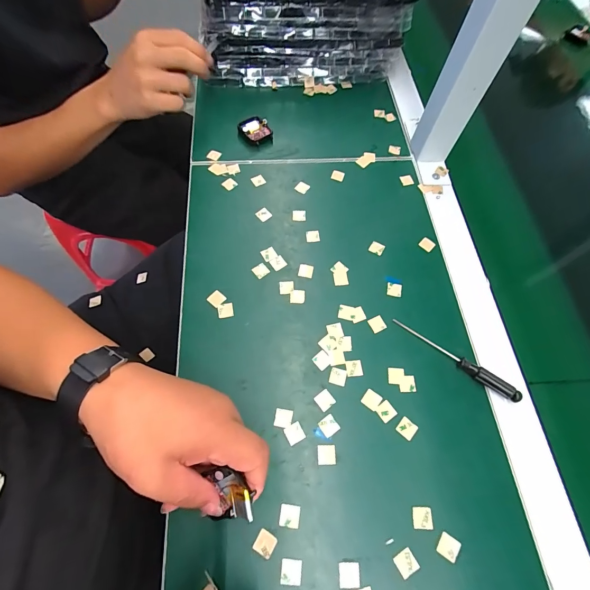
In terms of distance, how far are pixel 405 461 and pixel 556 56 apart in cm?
144.0

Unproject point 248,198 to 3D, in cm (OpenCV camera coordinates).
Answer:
(-5.8, -12.1, 41.0)

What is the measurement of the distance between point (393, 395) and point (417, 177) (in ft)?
0.950

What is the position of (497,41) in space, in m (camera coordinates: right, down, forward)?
(0.193, -0.242, 0.312)

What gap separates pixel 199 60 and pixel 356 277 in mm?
328

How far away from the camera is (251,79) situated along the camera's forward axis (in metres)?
0.491

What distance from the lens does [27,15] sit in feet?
1.614

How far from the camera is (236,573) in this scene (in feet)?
0.830

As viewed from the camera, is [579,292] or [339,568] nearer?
[339,568]

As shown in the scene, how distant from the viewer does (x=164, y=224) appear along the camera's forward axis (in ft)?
2.181

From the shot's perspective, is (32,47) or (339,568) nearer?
(339,568)

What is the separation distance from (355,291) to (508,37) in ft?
0.916

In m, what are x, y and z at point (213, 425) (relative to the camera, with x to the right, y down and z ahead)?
(-0.056, 0.090, 0.225)

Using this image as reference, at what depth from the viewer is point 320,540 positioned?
26.4 cm

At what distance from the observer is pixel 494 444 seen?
0.296 metres

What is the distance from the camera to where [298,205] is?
0.408 meters

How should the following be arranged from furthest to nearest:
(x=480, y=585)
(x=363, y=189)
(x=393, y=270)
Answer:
(x=363, y=189)
(x=393, y=270)
(x=480, y=585)

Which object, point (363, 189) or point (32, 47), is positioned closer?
point (363, 189)

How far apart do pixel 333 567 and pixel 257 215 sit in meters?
0.350

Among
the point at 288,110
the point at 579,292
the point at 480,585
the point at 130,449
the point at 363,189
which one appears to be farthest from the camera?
the point at 579,292

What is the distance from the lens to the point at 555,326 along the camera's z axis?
78.0 cm

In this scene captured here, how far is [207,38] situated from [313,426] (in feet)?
1.677

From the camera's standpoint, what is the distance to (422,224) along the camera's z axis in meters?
0.403
